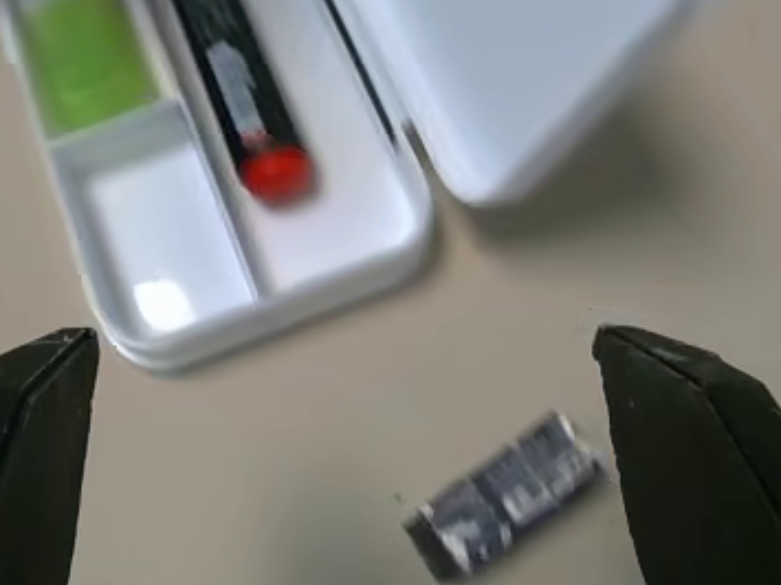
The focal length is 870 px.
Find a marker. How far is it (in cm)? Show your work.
Position in the image: (256, 122)
Opposite edges: (184, 28), (240, 3)
Size in pixels = √((240 - 184)² + (28 - 3)²) = 61 px
Actual size ≈ 1.6 cm
Distance from the camera = focal length · actual size / size in pixels = 870 · 1.6 / 61 = 22.8 cm
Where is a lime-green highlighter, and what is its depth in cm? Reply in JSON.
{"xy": [84, 58], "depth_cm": 22.9}
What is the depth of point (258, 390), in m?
0.209
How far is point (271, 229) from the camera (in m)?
0.217
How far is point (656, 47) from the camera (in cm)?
14.9
